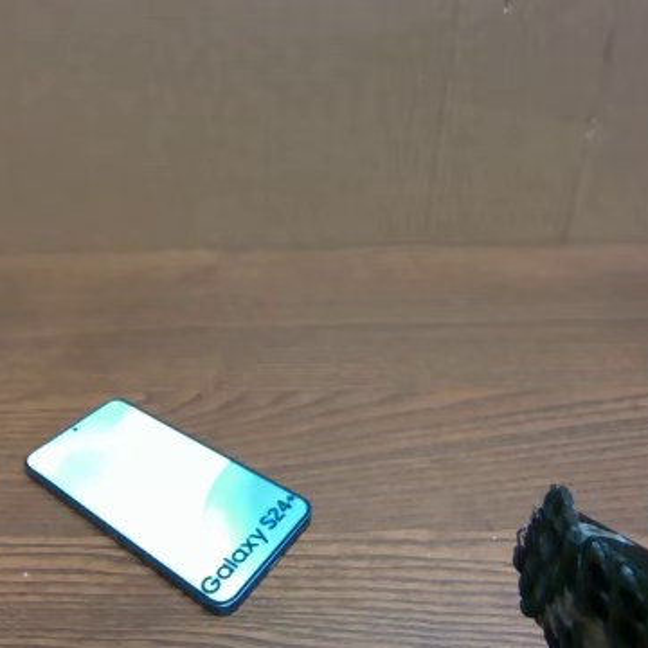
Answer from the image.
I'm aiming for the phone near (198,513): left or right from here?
Left
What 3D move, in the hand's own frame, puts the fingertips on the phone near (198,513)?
3.0cm to the left; 14.7cm down; 15.6cm forward
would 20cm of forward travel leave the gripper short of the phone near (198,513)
No
